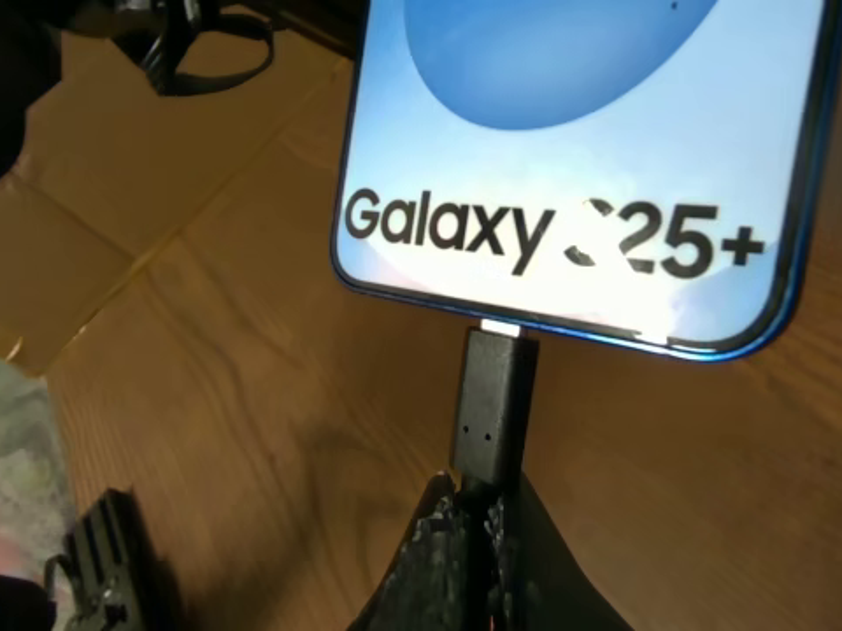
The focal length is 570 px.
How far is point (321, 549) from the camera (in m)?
0.41
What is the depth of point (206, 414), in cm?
55.1
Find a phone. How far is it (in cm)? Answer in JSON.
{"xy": [586, 142], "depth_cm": 8.2}
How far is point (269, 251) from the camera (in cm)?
66.4
